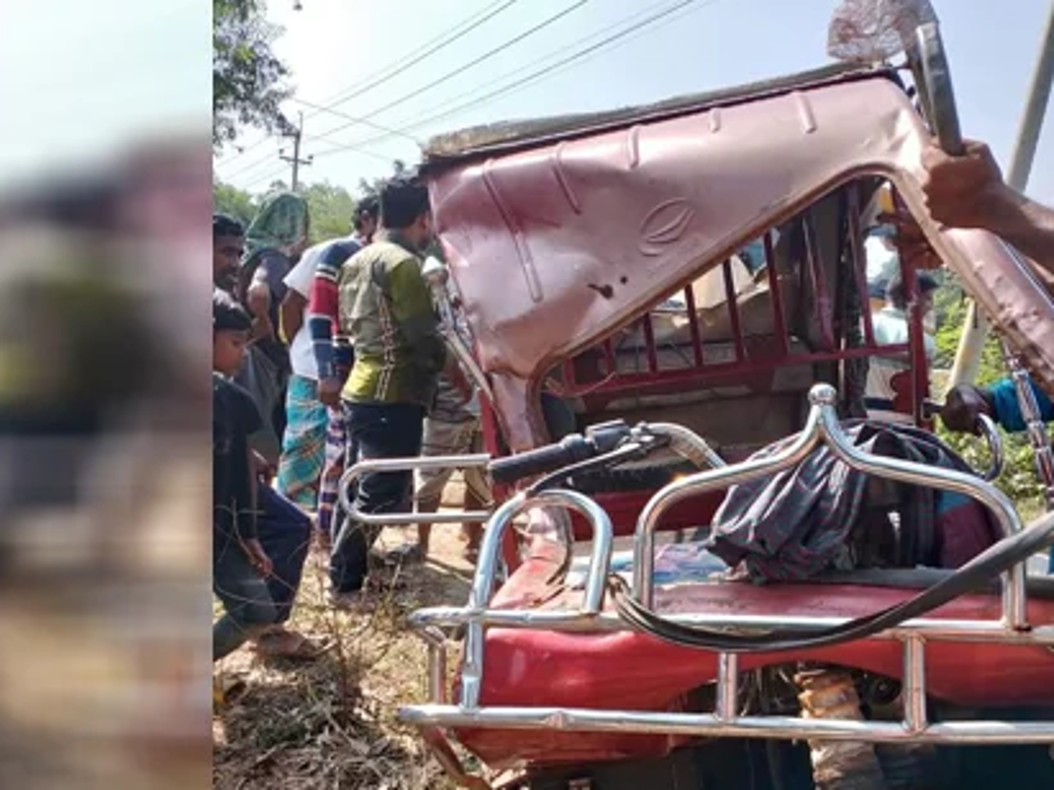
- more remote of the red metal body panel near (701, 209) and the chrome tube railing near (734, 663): The red metal body panel
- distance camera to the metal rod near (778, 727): 1.47 m
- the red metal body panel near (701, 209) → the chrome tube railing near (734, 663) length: 0.94 m
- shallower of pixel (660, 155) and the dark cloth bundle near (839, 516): The dark cloth bundle near (839, 516)
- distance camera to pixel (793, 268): 2.63 m
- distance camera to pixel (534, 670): 1.65 m
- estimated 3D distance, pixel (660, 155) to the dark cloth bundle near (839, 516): 0.90 m
